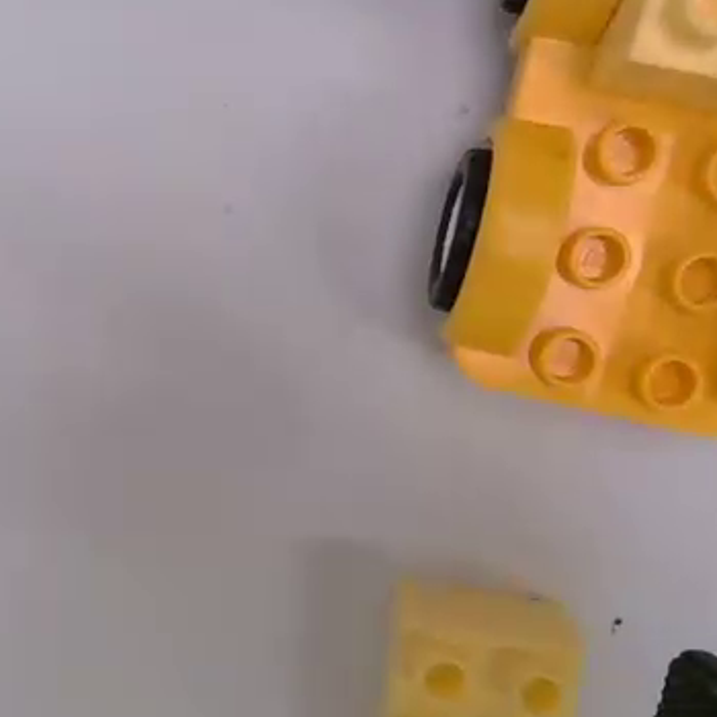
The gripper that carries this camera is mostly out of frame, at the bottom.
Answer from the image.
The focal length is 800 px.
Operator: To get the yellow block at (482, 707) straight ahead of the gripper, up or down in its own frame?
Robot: Down
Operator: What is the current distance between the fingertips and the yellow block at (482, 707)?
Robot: About 5.9 centimetres
